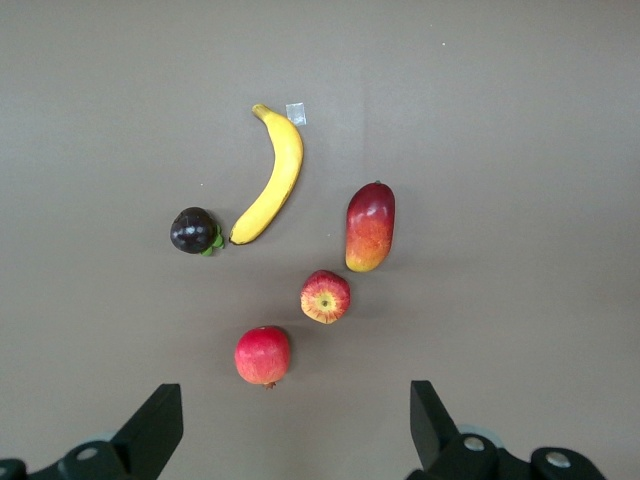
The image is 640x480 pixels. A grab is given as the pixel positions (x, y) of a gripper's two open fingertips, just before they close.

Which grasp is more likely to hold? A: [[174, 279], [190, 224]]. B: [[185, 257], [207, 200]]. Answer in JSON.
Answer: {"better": "B", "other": "finger_hits_object"}

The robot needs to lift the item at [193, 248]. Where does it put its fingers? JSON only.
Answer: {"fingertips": [[185, 201], [212, 257]]}

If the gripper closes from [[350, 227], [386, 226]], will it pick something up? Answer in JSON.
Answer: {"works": false, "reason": "too_narrow"}

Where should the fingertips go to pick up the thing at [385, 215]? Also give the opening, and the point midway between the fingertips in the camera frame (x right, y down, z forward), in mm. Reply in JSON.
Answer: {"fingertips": [[338, 226], [398, 226]], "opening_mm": 81, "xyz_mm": [62, -24, 524]}

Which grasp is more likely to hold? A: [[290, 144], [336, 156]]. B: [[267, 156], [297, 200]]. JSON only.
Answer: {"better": "B", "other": "finger_hits_object"}

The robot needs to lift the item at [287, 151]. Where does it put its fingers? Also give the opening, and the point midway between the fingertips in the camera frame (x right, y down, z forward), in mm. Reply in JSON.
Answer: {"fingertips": [[263, 177], [304, 185]], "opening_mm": 57, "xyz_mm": [-54, -86, 533]}

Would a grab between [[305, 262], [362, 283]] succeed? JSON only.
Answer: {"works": false, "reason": "slips"}

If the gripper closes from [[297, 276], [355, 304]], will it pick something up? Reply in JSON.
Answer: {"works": true}

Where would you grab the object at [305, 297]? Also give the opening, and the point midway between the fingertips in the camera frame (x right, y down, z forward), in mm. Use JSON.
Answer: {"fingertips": [[294, 291], [355, 295]], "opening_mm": 84, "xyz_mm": [3, 68, 536]}

